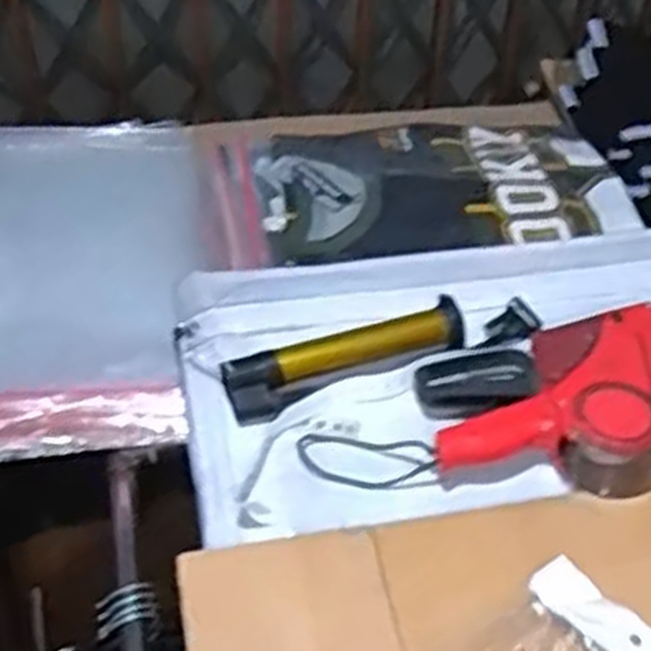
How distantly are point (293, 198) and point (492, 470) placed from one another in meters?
0.366

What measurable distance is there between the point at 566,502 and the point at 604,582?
0.221 ft

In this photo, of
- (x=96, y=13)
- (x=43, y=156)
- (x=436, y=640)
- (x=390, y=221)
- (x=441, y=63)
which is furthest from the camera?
(x=441, y=63)

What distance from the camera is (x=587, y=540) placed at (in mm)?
680

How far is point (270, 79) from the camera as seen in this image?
2.073m

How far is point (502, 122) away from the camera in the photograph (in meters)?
1.166

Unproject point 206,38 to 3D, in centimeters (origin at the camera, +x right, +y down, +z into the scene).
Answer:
(-22.4, -54.0, 196.5)

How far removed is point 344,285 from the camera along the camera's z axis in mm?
840

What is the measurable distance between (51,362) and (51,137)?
0.338 meters

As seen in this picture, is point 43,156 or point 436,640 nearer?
point 436,640

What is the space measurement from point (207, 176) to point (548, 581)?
562 mm

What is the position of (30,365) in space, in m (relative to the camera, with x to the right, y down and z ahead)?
(-0.248, 0.034, 0.883)

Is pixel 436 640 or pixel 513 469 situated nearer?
pixel 436 640

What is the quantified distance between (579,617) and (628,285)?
1.047 ft

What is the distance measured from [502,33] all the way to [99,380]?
1.458 m

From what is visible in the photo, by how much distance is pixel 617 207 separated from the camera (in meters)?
1.035

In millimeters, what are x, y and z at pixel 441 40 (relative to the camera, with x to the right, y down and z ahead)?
(232, -570, 2076)

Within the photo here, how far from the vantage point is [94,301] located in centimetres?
94.2

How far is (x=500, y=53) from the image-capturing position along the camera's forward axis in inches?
82.48

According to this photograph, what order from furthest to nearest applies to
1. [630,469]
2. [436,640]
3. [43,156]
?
[43,156] > [630,469] > [436,640]

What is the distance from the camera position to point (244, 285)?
0.850 m

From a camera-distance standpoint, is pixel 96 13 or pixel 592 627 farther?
pixel 96 13

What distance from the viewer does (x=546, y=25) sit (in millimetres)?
2067
